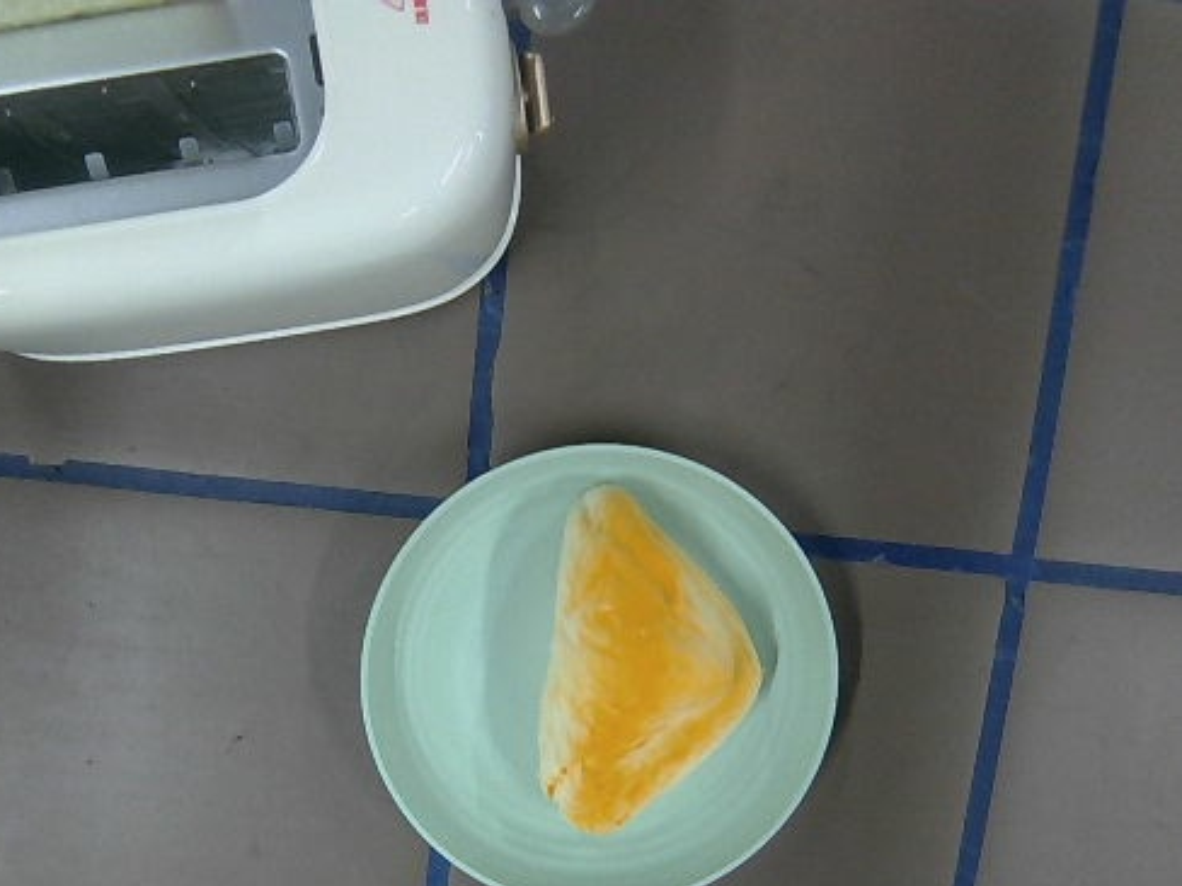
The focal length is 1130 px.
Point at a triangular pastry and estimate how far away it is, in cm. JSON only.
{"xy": [657, 666], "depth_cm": 44.1}
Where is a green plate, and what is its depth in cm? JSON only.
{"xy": [456, 642], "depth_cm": 48.2}
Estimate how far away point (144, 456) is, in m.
0.48
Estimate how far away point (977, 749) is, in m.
0.50
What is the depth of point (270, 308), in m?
0.37
